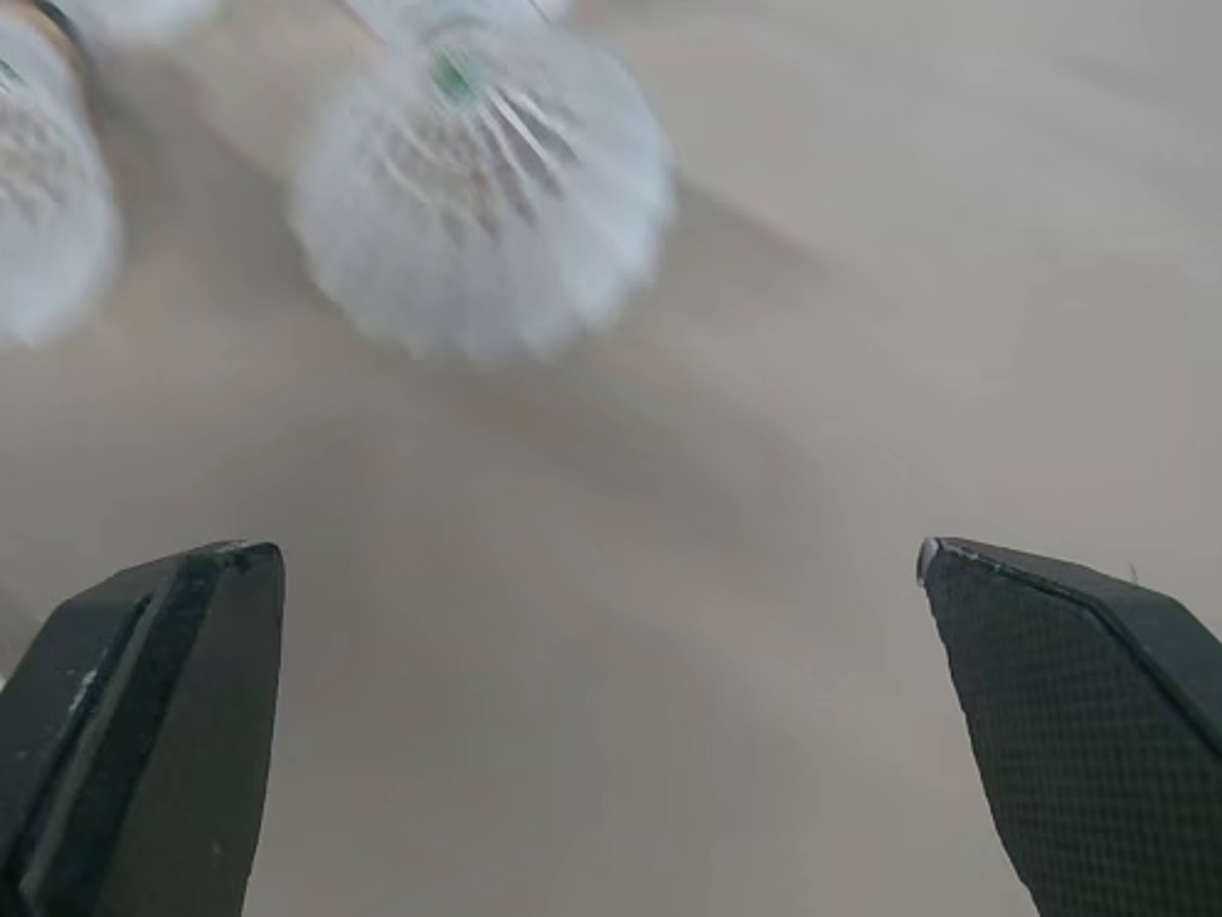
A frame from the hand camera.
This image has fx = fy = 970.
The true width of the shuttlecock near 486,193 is 7.0 cm.
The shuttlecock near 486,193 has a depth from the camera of 18.6 cm.
